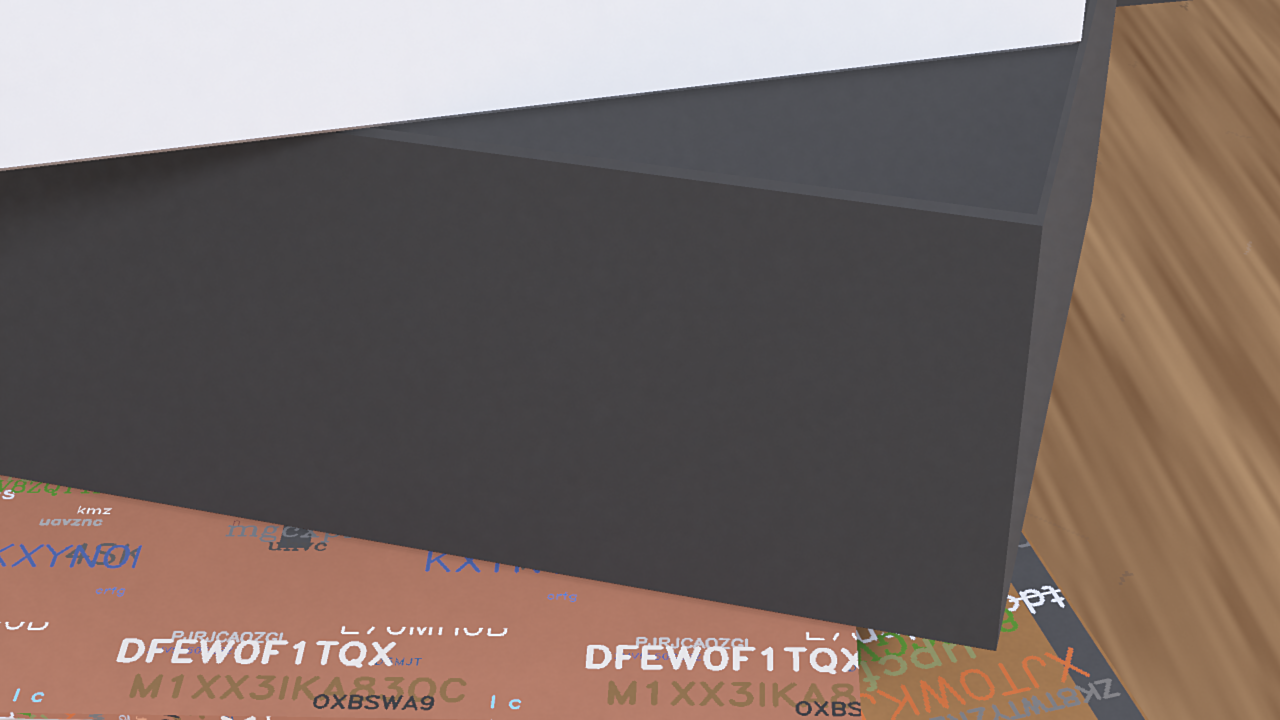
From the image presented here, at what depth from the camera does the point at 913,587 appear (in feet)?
0.87

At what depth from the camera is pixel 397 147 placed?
24.9cm

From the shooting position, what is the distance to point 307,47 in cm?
24.1

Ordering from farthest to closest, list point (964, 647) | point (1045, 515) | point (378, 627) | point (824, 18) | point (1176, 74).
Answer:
point (1176, 74)
point (1045, 515)
point (964, 647)
point (378, 627)
point (824, 18)

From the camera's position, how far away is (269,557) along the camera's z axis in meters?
0.29

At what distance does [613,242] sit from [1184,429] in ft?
0.46

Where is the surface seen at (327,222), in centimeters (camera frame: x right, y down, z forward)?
(-3.7, -1.6, 25.8)

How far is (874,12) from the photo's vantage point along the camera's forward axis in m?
0.25

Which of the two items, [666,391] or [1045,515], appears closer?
[666,391]

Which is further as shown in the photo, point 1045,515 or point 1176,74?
point 1176,74

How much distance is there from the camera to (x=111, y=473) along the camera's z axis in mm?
293

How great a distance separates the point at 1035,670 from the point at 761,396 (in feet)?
0.22

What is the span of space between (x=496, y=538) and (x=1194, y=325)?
0.15 metres

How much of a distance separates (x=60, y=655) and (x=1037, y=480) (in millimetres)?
154

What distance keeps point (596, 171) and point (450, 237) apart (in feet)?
0.07

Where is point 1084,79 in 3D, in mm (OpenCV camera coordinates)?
(55, -35, 272)

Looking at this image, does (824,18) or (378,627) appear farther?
(378,627)

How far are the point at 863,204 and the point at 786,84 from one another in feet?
0.09

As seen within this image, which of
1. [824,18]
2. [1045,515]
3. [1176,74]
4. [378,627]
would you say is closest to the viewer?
[824,18]

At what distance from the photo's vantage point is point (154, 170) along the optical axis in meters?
0.26

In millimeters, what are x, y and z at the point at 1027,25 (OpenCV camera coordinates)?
(46, -40, 259)

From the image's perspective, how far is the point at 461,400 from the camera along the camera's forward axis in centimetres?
26.9

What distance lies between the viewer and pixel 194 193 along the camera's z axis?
261 millimetres
